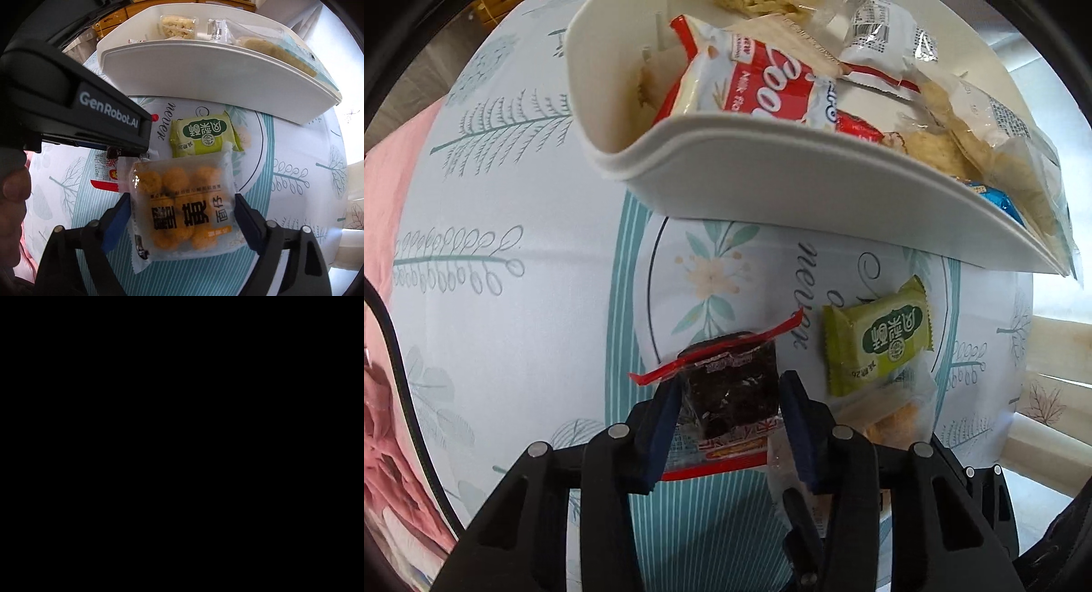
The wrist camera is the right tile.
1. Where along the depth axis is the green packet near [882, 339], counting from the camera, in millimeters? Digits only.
104
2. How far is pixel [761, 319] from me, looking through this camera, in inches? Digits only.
4.5
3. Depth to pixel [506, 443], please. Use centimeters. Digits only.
9.7
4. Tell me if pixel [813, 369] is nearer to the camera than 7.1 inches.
yes
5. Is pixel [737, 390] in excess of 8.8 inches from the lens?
no
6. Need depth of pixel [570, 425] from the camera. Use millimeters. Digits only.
103
